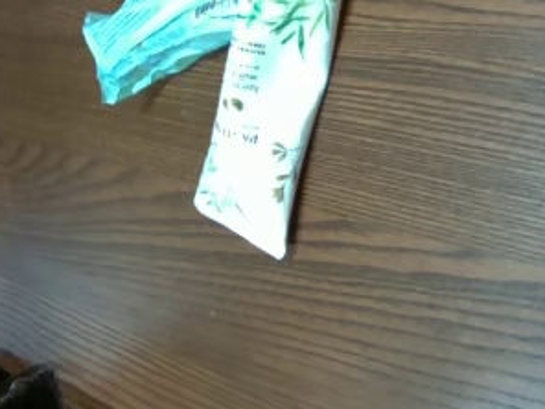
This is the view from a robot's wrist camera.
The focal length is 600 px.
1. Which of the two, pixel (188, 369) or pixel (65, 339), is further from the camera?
I'd go with pixel (65, 339).
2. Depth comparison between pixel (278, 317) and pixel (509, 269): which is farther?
Pixel (278, 317) is the farther one.
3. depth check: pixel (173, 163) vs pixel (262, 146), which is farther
Probably pixel (173, 163).
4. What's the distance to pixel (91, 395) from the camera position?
Estimated at 491 mm.
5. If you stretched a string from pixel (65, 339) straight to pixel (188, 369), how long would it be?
I'd say 138 mm.
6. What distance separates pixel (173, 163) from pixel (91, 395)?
Close to 203 mm.
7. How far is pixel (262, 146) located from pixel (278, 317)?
That's roughly 108 mm.
